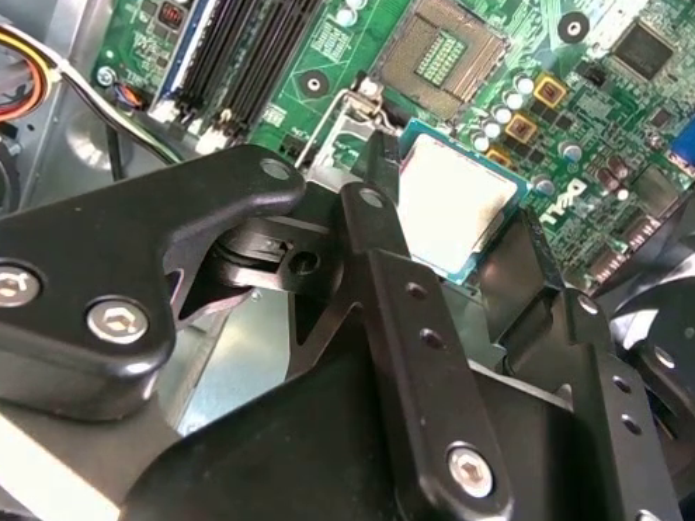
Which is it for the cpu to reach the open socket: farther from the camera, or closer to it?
farther

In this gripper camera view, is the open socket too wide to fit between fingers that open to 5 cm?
no

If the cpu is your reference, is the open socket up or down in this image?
up

